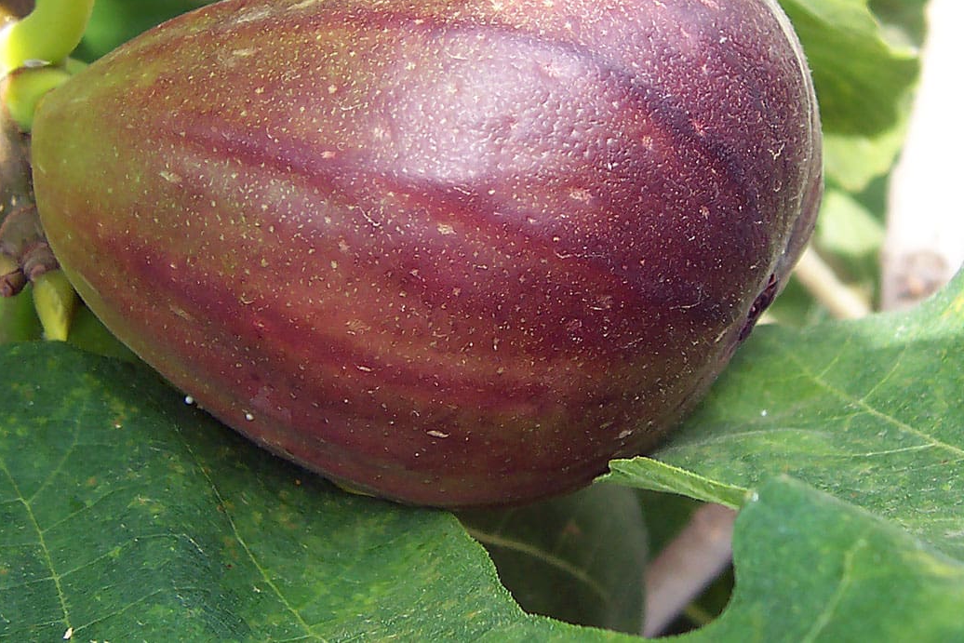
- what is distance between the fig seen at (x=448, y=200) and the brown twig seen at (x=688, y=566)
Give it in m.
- Straight line: 0.075 m.
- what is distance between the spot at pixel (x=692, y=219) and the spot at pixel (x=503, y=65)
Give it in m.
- Straight line: 0.017 m.
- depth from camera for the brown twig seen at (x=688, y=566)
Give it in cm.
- Around 18.1 cm.
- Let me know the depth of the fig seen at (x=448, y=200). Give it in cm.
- It's about 12.0 cm away.
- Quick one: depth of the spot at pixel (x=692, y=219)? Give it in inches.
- It's about 4.9 in away.
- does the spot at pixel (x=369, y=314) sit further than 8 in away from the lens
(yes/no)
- no
